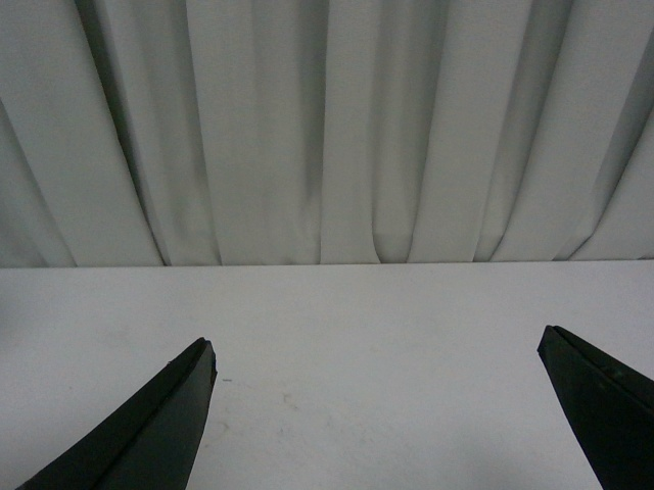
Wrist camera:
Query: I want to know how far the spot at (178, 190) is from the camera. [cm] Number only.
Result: 52.2
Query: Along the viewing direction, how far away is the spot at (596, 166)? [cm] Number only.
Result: 47.2
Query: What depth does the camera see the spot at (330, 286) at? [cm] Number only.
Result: 55.7
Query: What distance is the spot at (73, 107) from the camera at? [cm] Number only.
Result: 45.0
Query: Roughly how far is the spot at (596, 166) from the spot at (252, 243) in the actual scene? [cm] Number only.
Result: 43.9
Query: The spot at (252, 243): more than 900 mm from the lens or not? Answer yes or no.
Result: No
